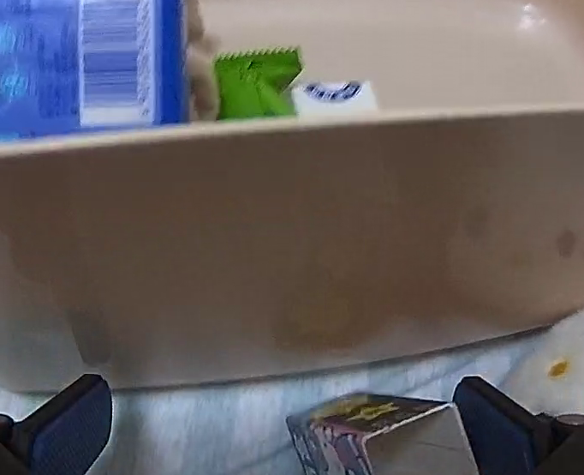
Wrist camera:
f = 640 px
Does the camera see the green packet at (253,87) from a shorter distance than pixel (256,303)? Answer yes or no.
No.

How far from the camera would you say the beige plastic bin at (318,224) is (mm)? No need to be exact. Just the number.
103

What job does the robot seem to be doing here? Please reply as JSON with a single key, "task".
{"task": "putting small items into a beige bin"}

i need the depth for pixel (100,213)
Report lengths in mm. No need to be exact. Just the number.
91

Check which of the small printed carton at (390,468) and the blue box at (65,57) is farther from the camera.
blue box

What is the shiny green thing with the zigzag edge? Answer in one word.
Wrapper

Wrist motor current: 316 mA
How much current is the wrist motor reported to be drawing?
316 mA

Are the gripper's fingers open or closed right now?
The gripper is open, with its two dark fingers spread apart.

